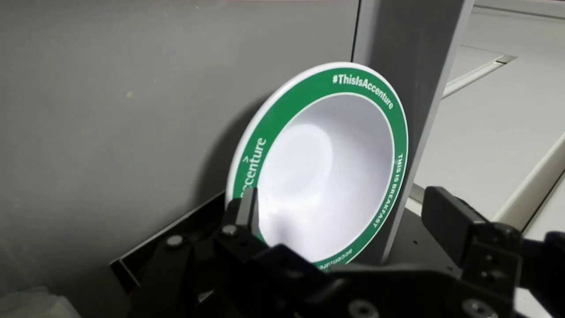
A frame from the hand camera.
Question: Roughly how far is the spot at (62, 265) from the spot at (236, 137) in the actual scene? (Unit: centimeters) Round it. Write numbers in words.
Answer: Twelve centimetres

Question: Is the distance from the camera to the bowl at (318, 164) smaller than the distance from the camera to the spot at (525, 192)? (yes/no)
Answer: Yes

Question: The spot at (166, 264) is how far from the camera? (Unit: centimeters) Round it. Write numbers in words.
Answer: Nine centimetres

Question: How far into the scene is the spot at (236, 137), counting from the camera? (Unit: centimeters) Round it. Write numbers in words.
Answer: Twenty-one centimetres

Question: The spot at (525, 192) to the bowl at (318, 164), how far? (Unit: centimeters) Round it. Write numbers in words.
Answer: Twenty-five centimetres

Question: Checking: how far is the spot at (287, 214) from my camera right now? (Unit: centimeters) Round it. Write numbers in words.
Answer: Twenty-five centimetres

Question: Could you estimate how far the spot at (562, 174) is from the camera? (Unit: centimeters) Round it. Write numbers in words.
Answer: Thirty-seven centimetres

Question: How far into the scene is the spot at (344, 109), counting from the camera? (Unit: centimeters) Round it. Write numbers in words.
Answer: Twenty-three centimetres

